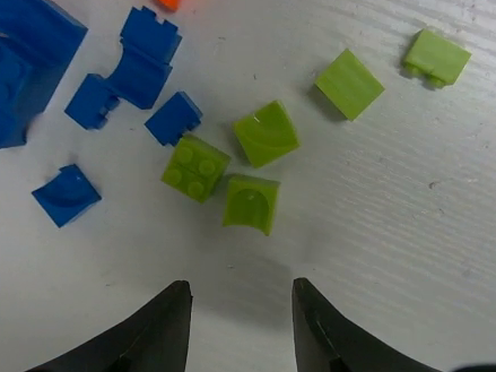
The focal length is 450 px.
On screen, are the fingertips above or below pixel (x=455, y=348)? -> above
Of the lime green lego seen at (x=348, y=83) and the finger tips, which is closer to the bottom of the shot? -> the finger tips
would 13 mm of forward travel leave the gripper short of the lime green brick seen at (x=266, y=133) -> yes
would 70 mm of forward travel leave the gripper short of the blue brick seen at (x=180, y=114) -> no
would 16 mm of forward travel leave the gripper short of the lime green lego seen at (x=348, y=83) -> yes
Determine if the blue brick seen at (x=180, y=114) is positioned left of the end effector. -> yes
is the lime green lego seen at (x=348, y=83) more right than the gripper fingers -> yes
